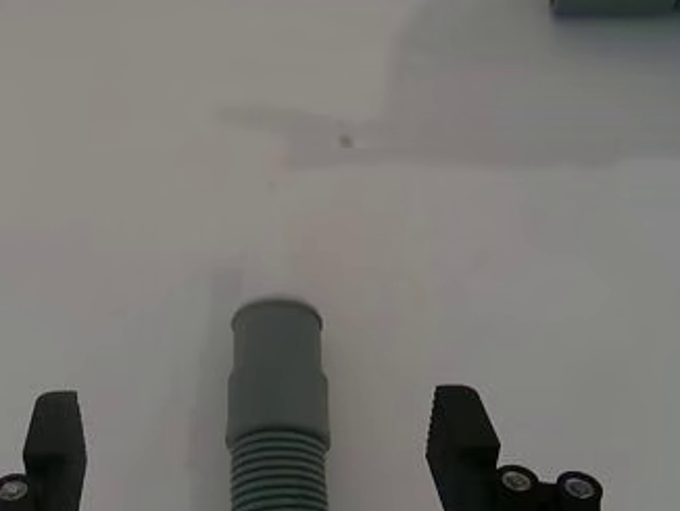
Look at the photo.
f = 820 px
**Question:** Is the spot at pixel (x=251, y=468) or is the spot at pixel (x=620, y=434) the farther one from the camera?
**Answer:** spot at pixel (x=620, y=434)

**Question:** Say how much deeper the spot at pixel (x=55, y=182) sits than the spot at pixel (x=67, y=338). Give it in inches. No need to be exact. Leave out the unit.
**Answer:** 2

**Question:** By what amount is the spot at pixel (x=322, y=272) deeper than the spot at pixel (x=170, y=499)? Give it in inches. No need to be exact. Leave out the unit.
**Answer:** 2

